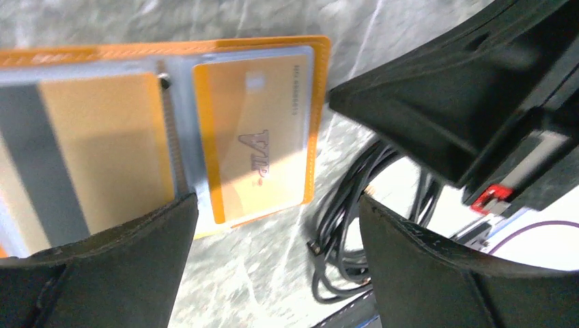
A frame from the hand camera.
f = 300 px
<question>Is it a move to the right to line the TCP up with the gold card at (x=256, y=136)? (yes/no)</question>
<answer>no</answer>
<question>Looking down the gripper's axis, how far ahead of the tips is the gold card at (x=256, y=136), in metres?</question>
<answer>0.025 metres</answer>
